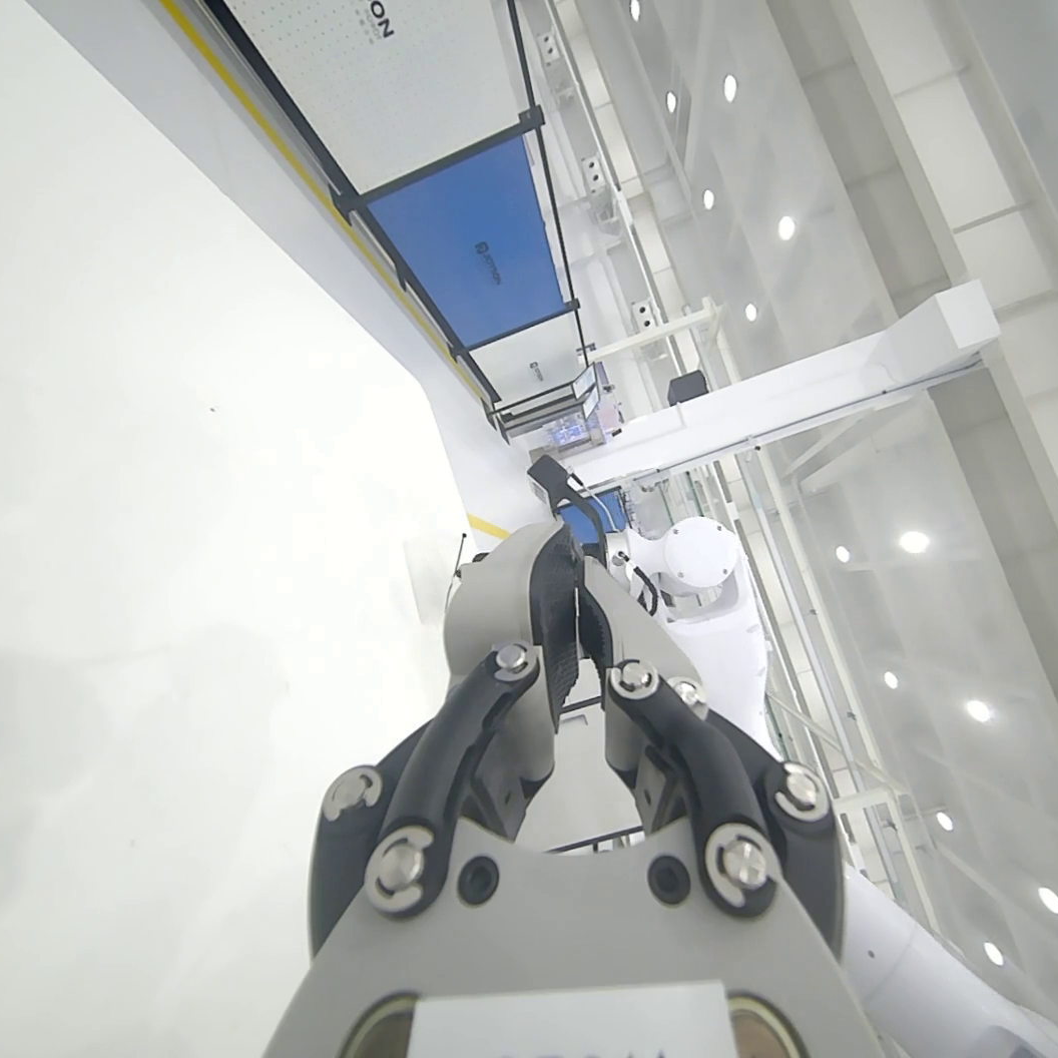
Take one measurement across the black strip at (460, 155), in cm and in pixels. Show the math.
Real size ~ 86.7 cm
Opposite edges: (356, 208), (542, 114)
Size in pixels = sqrt((542 - 356)**2 + (208 - 114)**2) = 208 px
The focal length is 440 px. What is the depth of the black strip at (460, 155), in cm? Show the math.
Depth = focal length * real size / size in pixels = 440 * 86.7 / 208 = 183.4 cm
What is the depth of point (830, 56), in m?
2.912
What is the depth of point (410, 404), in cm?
62.5
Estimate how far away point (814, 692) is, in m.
4.771
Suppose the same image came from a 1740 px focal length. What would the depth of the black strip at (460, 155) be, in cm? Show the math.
Depth = focal length * real size / size in pixels = 1740 * 86.7 / 208 = 725.3 cm
